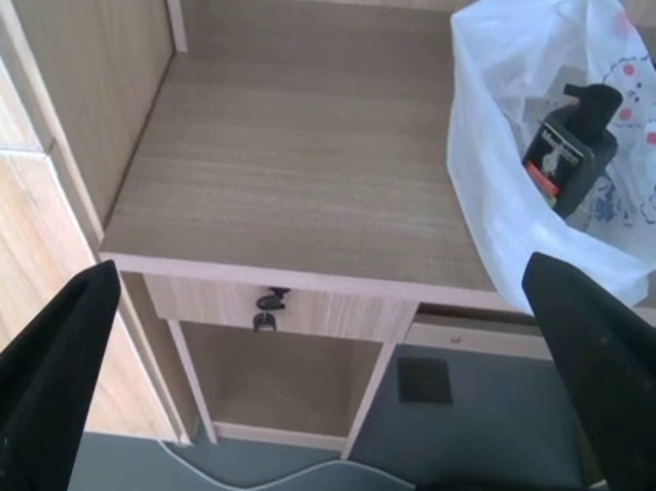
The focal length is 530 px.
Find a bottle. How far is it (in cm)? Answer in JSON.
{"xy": [575, 144], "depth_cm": 46.5}
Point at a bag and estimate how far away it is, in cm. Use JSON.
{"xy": [532, 45], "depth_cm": 59.1}
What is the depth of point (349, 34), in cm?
72.0
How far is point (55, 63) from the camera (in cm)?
40.4
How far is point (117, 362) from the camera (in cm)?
75.6
